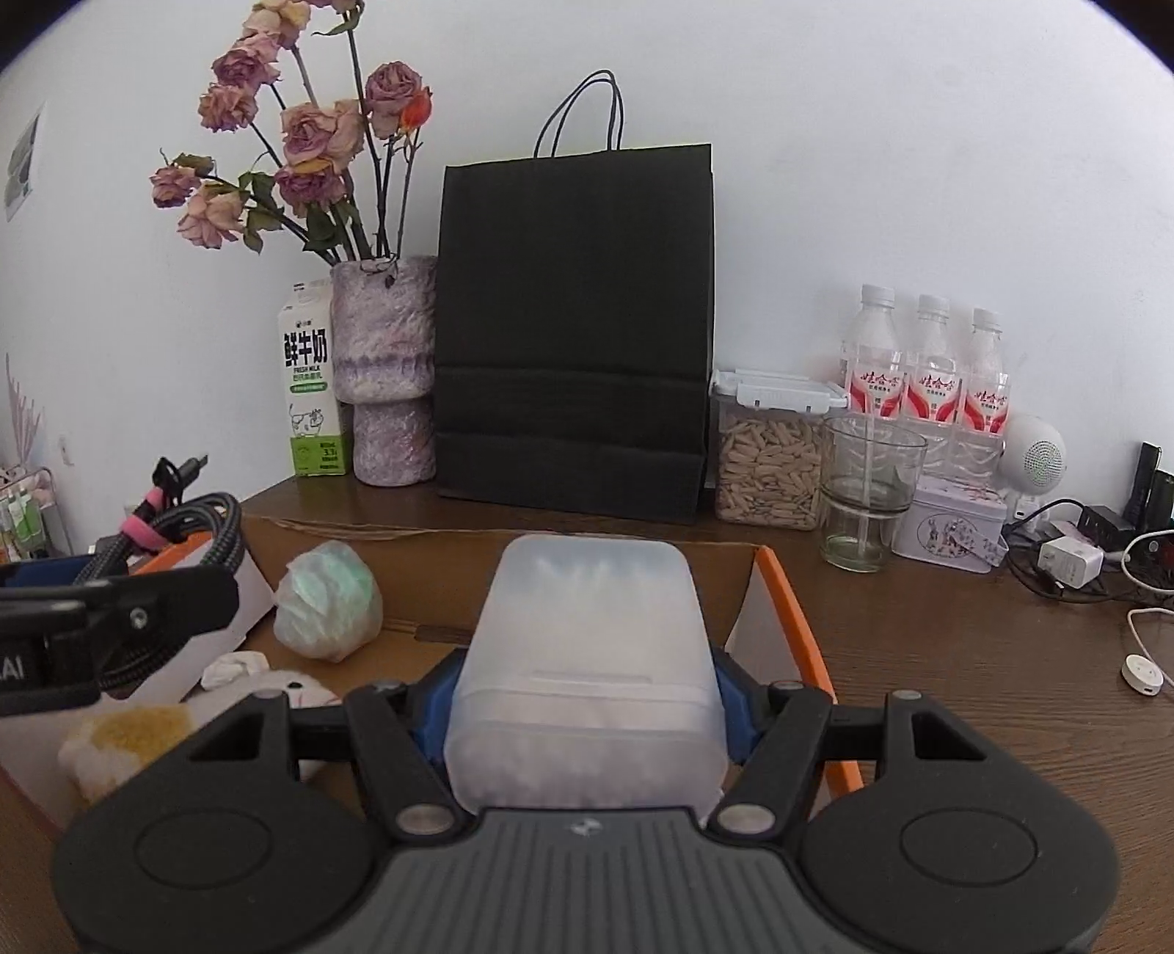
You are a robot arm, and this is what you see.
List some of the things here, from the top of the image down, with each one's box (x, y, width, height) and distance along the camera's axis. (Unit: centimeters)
1. dried pink rose: [365, 61, 57, 78], 32.3 cm
2. dried pink rose: [325, 99, 39, 73], 35.1 cm
3. dried pink rose: [281, 103, 55, 63], 32.0 cm
4. black paper bag: [434, 145, 279, 376], 43.4 cm
5. dried pink rose: [274, 158, 72, 59], 36.0 cm
6. dried pink rose: [177, 186, 66, 63], 36.9 cm
7. stone flower vase: [331, 257, 105, 230], 47.2 cm
8. milk carton: [278, 279, 72, 197], 57.1 cm
9. clear plastic bottle: [842, 285, 62, 133], 43.3 cm
10. clear plastic bottle: [901, 294, 62, 182], 43.1 cm
11. clear plastic bottle: [948, 308, 62, 177], 43.1 cm
12. clear snack container: [713, 370, 135, 160], 44.1 cm
13. clear drinking glass: [819, 415, 108, 157], 36.7 cm
14. crumpled plastic bag: [274, 540, 109, 122], 25.8 cm

